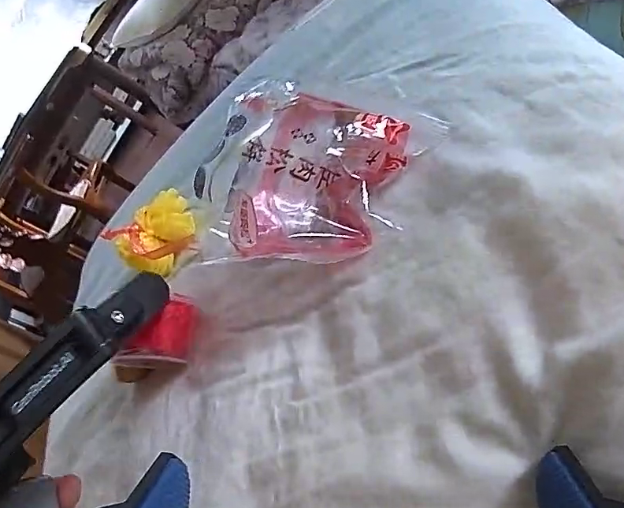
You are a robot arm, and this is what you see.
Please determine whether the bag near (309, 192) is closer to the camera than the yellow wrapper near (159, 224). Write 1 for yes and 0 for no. 1
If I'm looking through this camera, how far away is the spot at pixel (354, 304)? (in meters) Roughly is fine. about 0.16 m
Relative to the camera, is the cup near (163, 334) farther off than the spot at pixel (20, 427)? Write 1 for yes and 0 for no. 1
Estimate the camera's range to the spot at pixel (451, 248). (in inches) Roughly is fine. about 6 in
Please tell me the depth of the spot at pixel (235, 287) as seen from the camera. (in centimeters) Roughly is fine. about 23 cm
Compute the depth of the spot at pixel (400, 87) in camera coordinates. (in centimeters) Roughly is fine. about 21 cm
